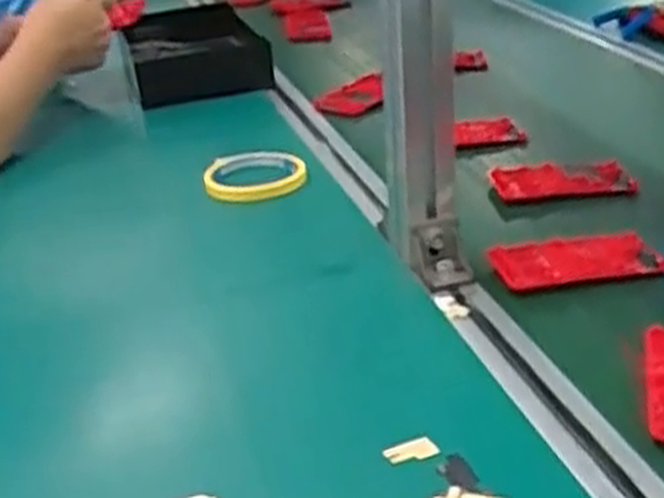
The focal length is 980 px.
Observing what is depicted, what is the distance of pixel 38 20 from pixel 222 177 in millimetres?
343

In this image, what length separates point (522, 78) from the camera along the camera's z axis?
47.08 inches

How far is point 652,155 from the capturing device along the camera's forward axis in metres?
1.181

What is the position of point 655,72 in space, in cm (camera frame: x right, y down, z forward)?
(37.9, -20.6, 113.5)

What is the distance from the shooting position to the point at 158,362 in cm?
109.3

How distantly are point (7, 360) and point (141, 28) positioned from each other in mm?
439

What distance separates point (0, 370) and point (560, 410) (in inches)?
31.41

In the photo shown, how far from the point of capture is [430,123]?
0.678 metres

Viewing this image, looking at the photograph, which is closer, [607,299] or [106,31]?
[607,299]

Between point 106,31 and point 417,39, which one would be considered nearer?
point 417,39

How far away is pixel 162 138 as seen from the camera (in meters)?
1.158

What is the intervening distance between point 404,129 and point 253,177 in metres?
0.225

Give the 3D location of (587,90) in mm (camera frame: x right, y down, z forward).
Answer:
(315, -196, 1200)

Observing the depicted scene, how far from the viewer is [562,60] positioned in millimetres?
1204

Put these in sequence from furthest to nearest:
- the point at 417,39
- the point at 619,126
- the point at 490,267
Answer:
1. the point at 619,126
2. the point at 490,267
3. the point at 417,39

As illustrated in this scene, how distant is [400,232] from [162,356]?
424mm

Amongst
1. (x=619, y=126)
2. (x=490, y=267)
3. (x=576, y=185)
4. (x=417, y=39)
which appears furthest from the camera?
(x=619, y=126)

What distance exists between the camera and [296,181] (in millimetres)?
871

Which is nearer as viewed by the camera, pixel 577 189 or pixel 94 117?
pixel 577 189

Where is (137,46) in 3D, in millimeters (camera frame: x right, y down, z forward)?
(-251, -262, 1273)

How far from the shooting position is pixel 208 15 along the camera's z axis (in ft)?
4.107

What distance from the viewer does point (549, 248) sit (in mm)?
725

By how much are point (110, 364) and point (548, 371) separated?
0.691 meters
